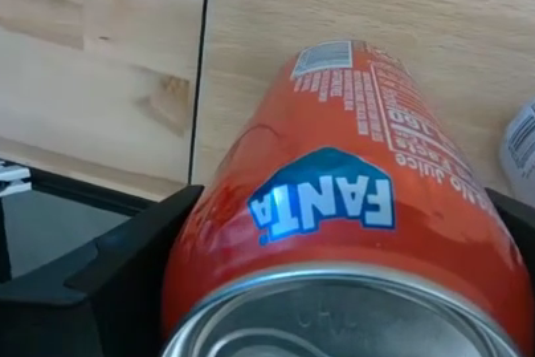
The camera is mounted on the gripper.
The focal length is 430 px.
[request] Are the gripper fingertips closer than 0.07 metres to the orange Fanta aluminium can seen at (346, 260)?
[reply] yes
